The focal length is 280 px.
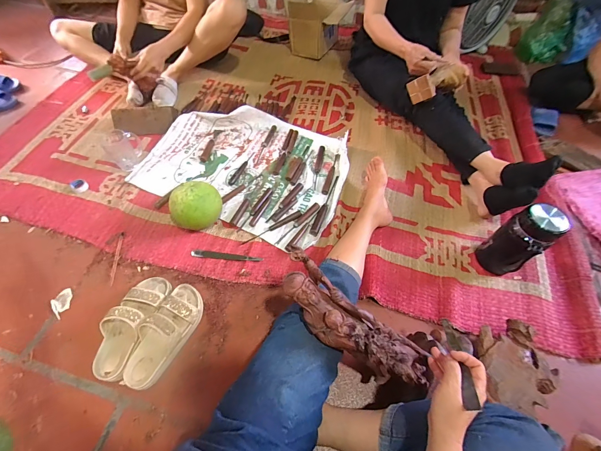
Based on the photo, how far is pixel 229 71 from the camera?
1.225 meters

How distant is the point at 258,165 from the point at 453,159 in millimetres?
638

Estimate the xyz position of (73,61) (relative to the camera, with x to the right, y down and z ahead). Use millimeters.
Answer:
(-1029, -742, 1276)

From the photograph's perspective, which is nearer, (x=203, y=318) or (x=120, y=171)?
(x=203, y=318)

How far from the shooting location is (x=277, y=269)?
755 mm

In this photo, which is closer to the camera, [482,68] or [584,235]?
[584,235]

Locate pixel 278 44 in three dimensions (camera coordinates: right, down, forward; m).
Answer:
(-0.106, -0.889, 1.384)

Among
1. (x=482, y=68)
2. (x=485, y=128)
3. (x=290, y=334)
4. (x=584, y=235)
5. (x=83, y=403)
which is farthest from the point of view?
(x=482, y=68)

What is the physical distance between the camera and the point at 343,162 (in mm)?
947

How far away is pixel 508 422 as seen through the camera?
41.1cm

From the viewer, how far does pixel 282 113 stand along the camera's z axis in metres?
1.102

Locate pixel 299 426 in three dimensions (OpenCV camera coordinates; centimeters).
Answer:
(-0.1, 31.5, 44.1)

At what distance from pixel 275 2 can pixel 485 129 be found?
4.206 ft

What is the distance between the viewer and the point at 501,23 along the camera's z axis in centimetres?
124.8

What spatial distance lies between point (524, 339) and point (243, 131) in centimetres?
101.0

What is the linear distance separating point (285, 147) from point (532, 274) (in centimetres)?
81.7

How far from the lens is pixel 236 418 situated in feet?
1.397

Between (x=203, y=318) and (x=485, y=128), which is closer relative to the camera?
(x=203, y=318)

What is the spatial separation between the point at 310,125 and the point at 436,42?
570 millimetres

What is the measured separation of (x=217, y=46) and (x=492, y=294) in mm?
1226

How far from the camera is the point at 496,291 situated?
0.732m

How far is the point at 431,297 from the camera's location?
71.9 cm

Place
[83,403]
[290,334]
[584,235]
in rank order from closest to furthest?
1. [290,334]
2. [83,403]
3. [584,235]
